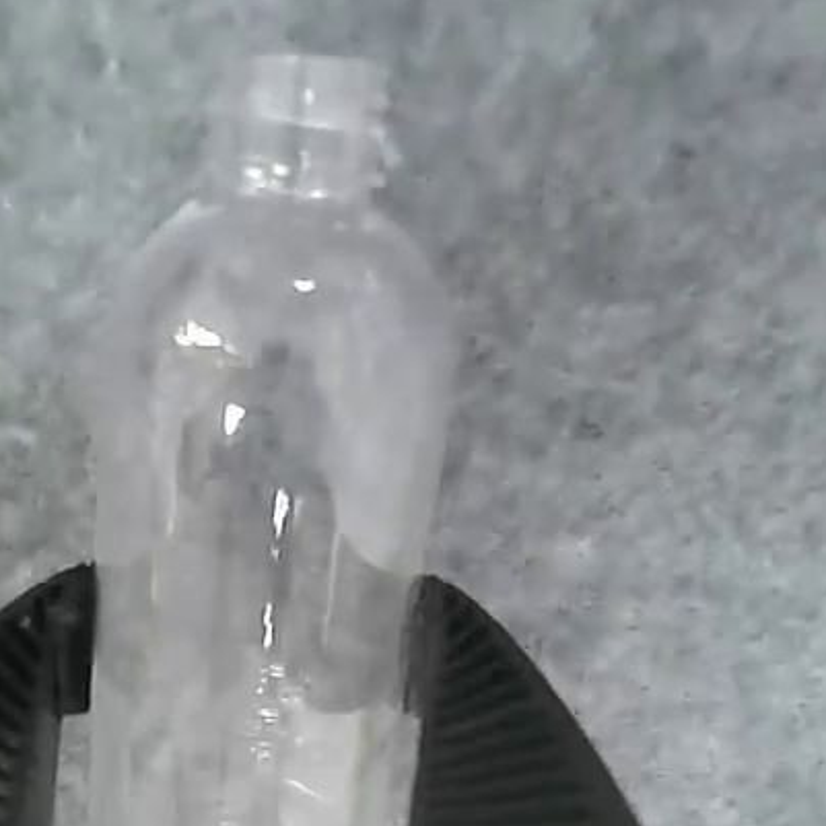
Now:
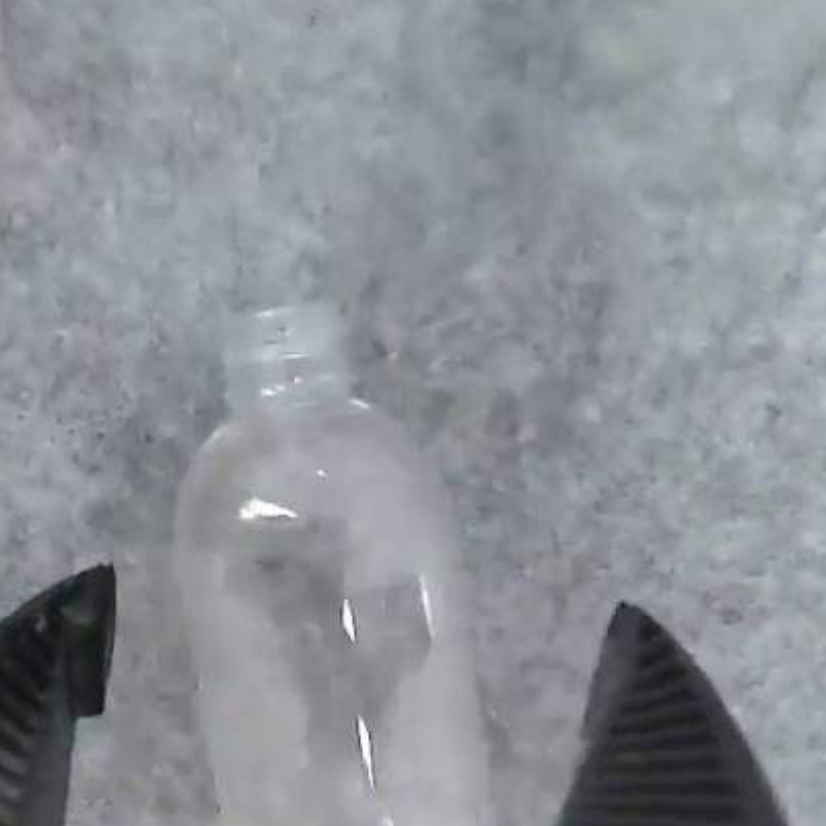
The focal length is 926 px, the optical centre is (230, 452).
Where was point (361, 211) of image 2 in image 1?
out of view
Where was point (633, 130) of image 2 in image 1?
out of view
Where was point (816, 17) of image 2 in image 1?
out of view
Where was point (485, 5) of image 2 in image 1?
out of view
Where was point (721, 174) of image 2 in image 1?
out of view
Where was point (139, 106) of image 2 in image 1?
out of view
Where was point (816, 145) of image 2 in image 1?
out of view
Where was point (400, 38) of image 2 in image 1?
out of view
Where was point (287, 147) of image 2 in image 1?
out of view
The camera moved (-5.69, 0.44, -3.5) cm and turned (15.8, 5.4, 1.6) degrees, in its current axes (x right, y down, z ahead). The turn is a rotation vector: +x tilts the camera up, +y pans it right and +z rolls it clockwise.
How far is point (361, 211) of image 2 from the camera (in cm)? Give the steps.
In image 1: out of view, so can't triangulate
Estimated depth ≈ 15.8 cm
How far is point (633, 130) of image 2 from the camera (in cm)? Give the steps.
In image 1: out of view, so can't triangulate
Estimated depth ≈ 16.4 cm
